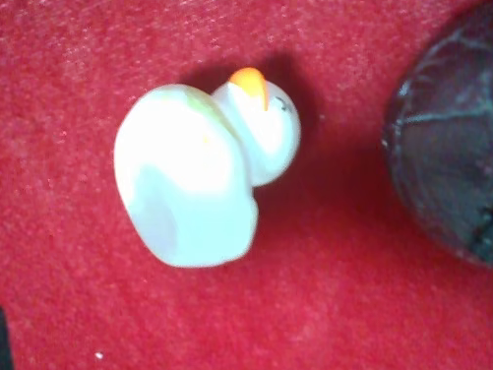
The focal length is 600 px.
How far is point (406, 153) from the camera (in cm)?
12.5
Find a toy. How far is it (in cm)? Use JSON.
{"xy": [193, 151], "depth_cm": 13.3}
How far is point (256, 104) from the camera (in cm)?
13.8
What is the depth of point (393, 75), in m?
0.157
